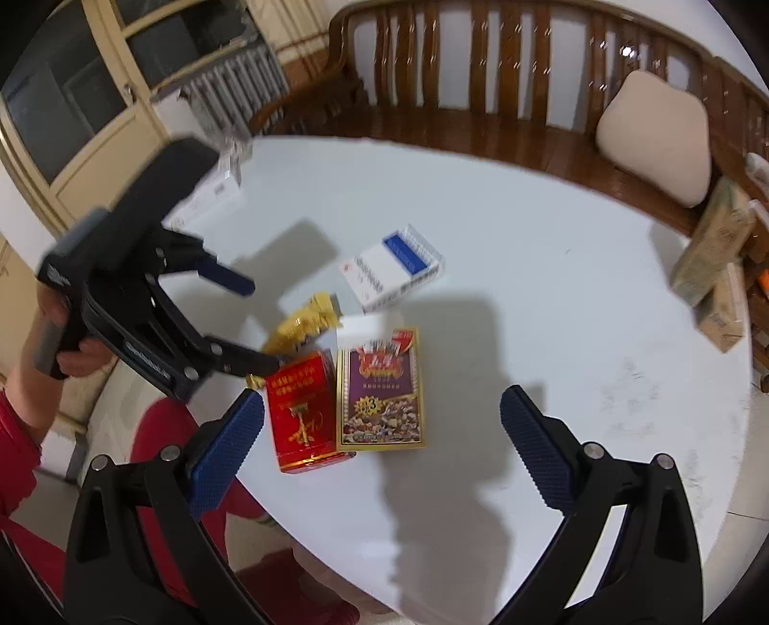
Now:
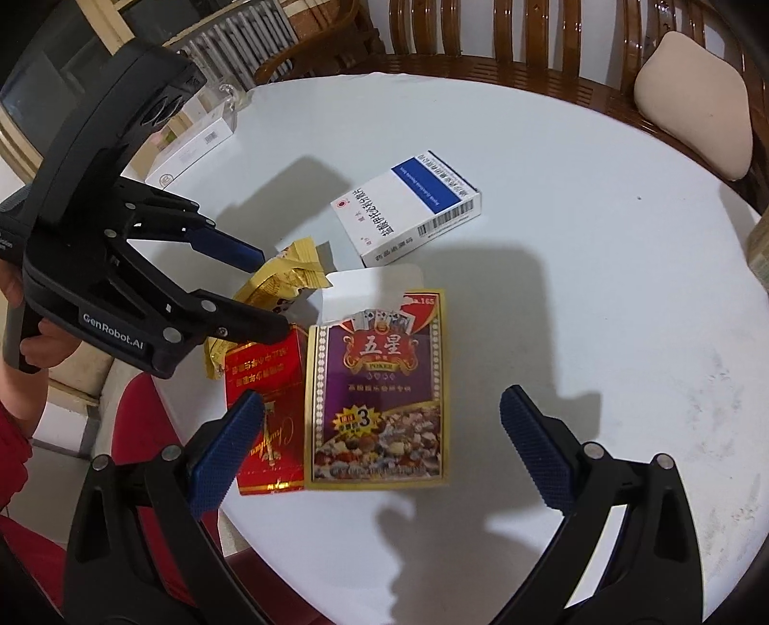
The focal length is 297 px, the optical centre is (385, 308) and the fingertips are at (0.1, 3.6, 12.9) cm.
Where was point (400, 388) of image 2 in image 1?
[393, 386]
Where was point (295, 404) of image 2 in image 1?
[323, 402]
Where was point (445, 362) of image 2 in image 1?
[420, 371]
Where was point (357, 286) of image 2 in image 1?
[360, 326]
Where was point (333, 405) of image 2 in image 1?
[354, 396]
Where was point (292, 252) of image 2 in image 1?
[315, 302]
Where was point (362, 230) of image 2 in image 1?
[363, 287]
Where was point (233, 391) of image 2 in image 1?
[273, 399]
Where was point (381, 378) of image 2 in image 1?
[381, 380]
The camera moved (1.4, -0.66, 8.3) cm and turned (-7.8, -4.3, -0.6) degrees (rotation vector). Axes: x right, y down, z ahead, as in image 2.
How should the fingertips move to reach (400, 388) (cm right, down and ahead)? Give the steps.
Same point in image 1: (393, 386)
Lens distortion: small
With the camera's turn undone = (393, 386) rotated by (7.8, 4.3, 0.6) degrees = (414, 344)
Shift in y = 344 - 388 = -44 px
Pixels from centre = 344 - 308 = 36 px
Depth = (focal length × move down - pixels from centre × move ahead) / shift = (297 × (-0.66) - 36 × 8.3) / (-44) = (-196.02 - 298.8) / (-44) = -494.82 / (-44) = 11.2 cm
Right of the camera = (x - centre x) × depth / focal length = (400 - 385) × 11.2 / 297 = 0.6 cm
Down from the camera = (y - centre y) × depth / focal length = (388 - 308) × 11.2 / 297 = 3.0 cm
Offset = (right, down, depth) - fingertips = (0.6, 3.0, 11.2) - (0.1, 3.6, 12.9) = (0.5, -0.6, -1.7) cm
Is that point where the fingertips would close? yes
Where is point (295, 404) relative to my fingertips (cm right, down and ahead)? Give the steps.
Same point in image 1: (323, 402)
Lens distortion: small
With the camera's turn undone = (323, 402) rotated by (7.8, 4.3, 0.6) degrees = (347, 358)
Shift in x = 347 - 295 = 52 px
Pixels from centre = 347 - 385 = -38 px
Depth = (focal length × move right - pixels from centre × move ahead) / shift = (297 × 1.4 - (-38) × 8.3) / 52 = (415.8 - (-315.4)) / 52 = 731.2 / 52 = 14.1 cm
Right of the camera ≈ -4.6 cm
Down from the camera ≈ 4.9 cm
Offset = (right, down, depth) - fingertips = (-4.6, 4.9, 14.1) - (0.1, 3.6, 12.9) = (-4.7, 1.3, 1.2) cm
Is that point where the fingertips would close? maybe
